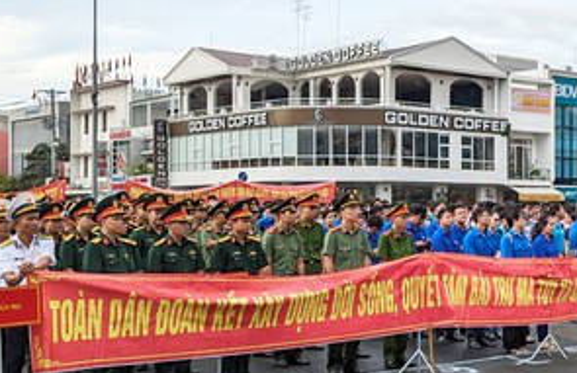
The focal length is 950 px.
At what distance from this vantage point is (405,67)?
5682 centimetres

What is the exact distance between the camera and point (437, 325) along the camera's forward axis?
10.8 meters

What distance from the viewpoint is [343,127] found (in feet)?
181

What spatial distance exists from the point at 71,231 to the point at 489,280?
15.8 feet

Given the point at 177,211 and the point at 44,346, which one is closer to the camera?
the point at 44,346

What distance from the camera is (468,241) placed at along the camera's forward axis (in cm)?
1331

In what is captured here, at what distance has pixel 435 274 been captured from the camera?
1091 centimetres

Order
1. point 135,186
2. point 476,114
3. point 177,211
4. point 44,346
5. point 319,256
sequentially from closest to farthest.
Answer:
point 44,346 < point 177,211 < point 319,256 < point 135,186 < point 476,114

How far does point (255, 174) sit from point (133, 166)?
15396mm

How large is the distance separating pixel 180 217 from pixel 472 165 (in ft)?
161

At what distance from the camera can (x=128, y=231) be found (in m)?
11.2

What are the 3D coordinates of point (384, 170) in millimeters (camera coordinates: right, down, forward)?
(5458, -901, 54109)

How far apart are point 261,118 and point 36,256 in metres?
48.0

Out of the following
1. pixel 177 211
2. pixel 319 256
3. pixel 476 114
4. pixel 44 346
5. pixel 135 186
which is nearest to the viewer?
pixel 44 346

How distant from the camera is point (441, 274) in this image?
11.0 meters

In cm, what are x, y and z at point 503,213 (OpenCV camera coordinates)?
(338, 43, 1474)

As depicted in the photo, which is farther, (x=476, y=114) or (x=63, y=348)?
(x=476, y=114)

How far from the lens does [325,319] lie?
1004 cm

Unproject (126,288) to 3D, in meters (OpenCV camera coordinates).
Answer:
(-1.46, 0.92, 8.85)

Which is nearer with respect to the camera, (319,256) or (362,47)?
(319,256)

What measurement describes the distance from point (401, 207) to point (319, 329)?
2655 millimetres

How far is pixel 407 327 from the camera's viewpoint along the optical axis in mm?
10621

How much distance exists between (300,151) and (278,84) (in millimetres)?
9718
